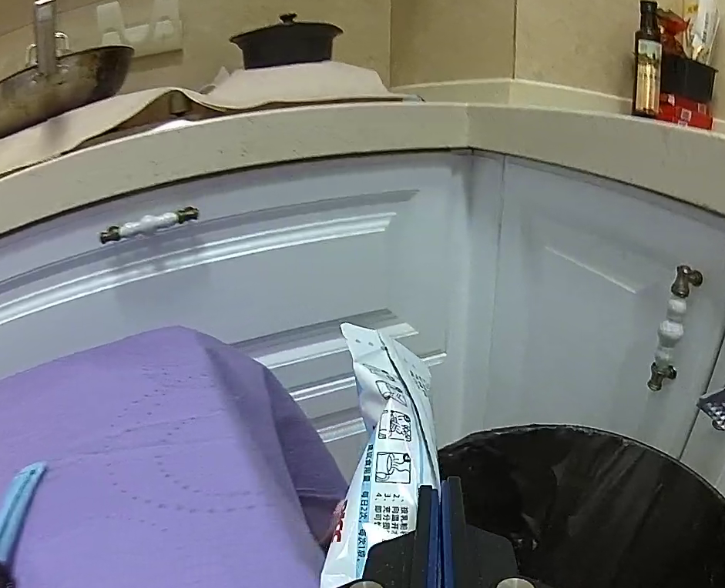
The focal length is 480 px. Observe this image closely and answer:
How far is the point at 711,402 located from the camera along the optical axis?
15.1cm

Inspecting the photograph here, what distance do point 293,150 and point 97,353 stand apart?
297 mm

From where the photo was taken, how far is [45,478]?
8.81 inches

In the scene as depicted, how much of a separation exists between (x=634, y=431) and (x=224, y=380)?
0.390 m

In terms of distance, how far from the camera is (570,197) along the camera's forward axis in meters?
0.458

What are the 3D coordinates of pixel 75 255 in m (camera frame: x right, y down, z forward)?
(-0.335, -0.060, 0.477)

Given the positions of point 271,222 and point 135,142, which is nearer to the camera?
point 135,142

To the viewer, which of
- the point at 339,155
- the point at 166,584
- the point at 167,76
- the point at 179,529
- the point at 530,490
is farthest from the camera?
the point at 167,76

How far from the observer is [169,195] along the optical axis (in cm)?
49.5

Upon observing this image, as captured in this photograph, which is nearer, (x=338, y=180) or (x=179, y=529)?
(x=179, y=529)

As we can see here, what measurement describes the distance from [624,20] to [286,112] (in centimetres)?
65.2

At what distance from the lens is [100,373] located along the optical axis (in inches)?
13.14

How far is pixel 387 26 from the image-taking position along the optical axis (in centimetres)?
102.8

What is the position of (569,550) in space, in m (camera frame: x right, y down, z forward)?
(0.168, 0.210, 0.320)

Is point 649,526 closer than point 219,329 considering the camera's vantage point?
Yes

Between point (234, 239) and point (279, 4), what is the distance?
28.14 inches

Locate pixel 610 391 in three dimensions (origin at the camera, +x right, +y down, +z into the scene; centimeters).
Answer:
(25.7, 9.6, 43.6)

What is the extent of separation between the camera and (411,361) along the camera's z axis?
167 millimetres

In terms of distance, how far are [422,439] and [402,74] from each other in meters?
1.045

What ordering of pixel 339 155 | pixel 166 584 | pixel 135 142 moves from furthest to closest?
pixel 339 155 → pixel 135 142 → pixel 166 584

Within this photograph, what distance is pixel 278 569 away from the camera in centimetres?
17.2

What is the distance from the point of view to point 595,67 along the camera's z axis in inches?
27.34

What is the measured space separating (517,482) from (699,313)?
0.213 meters
